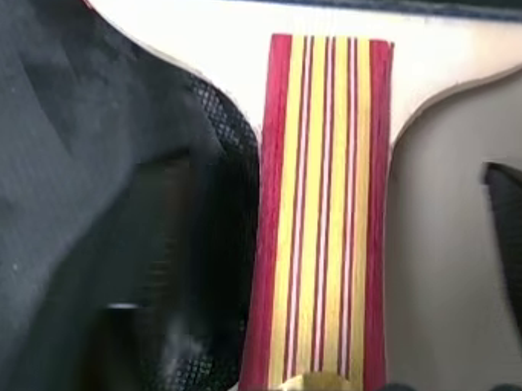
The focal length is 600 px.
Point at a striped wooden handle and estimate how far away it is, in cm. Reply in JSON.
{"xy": [324, 231], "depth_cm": 11.9}
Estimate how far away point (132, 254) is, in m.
0.094
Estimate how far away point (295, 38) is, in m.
0.137
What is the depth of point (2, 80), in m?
0.147
